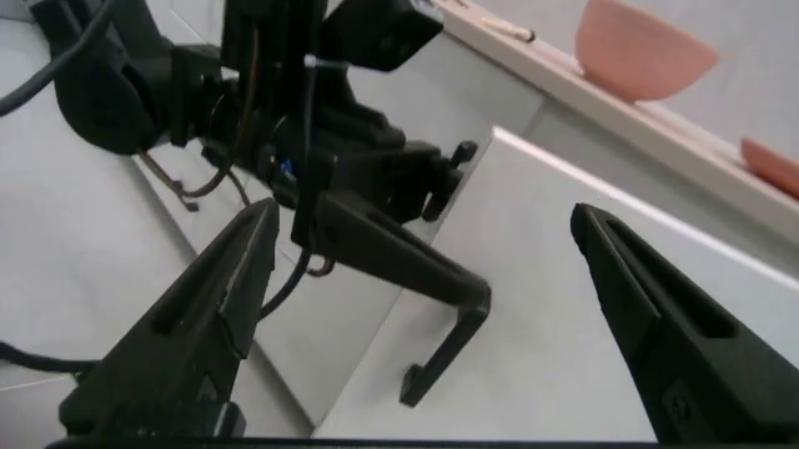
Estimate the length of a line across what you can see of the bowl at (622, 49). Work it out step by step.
Real size ≈ 12.7 cm
Edge pixels: (579, 27), (689, 84)
Apparent size = sqrt((689 - 579)^2 + (84 - 27)^2) = 124 px
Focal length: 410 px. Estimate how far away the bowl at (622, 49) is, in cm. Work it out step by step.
Depth = focal length * real size / apparent size = 410 * 12.7 / 124 = 42.0 cm
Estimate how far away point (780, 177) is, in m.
0.339
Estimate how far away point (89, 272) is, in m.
0.863
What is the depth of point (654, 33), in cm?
38.2
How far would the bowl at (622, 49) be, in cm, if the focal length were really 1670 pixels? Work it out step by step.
Depth = focal length * real size / apparent size = 1670 * 12.7 / 124 = 171.0 cm
